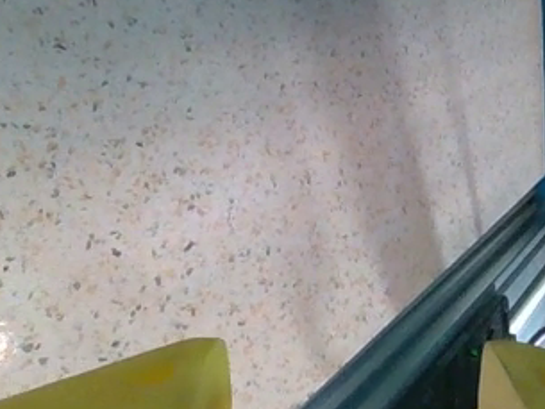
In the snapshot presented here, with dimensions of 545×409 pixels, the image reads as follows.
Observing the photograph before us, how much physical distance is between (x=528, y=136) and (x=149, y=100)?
1.460 feet

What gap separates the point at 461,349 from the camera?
0.478 metres

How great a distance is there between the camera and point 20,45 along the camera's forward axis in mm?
200

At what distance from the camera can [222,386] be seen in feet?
0.311

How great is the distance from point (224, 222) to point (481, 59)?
0.297 metres

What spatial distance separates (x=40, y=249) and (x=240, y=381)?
0.116 meters

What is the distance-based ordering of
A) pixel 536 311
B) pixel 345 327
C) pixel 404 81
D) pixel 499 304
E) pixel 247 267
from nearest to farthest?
1. pixel 247 267
2. pixel 345 327
3. pixel 404 81
4. pixel 499 304
5. pixel 536 311

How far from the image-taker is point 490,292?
535 millimetres

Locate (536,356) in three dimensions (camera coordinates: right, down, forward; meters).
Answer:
(0.032, 0.018, 0.083)

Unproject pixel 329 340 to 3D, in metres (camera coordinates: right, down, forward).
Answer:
(0.029, 0.066, 0.352)

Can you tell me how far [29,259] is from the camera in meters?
0.212

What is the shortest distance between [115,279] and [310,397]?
0.474ft

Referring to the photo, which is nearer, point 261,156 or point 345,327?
point 261,156

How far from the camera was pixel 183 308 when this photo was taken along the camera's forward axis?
265 mm

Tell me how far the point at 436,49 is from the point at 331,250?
163 millimetres

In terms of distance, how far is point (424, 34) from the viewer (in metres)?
0.411

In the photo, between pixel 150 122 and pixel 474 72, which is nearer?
pixel 150 122

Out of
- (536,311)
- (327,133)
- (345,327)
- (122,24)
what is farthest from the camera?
(536,311)

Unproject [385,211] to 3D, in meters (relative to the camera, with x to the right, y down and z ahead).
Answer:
(0.063, 0.004, 0.388)

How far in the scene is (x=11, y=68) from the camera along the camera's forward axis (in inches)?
7.82

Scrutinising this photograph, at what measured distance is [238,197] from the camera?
28.4cm

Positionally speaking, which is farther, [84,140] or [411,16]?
[411,16]

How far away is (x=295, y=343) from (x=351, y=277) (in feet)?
0.175
